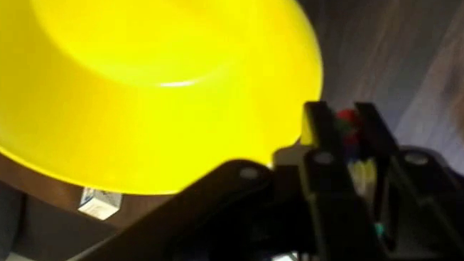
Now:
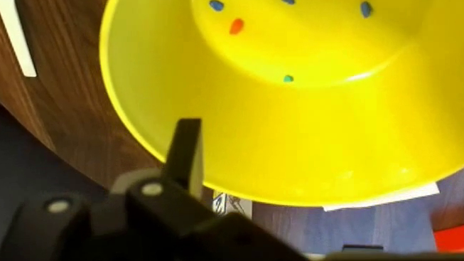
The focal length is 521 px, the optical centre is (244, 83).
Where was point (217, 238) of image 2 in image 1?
on the gripper
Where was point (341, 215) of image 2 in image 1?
hidden
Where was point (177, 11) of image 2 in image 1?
[15, 8]
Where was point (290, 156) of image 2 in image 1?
[121, 148]
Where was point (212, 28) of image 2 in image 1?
[54, 25]
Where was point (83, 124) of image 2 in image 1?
out of view
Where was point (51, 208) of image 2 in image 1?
on the gripper
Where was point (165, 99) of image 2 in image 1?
out of view
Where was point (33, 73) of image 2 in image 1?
out of view
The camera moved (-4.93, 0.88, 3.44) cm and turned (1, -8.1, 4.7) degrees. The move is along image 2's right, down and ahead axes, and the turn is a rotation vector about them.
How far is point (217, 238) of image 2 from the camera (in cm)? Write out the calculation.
In image 1: it moves with the camera, so can't triangulate
Depth ~ 9.1 cm
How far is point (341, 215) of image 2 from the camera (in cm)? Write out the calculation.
In image 1: hidden, so can't triangulate
Depth ~ 61.3 cm
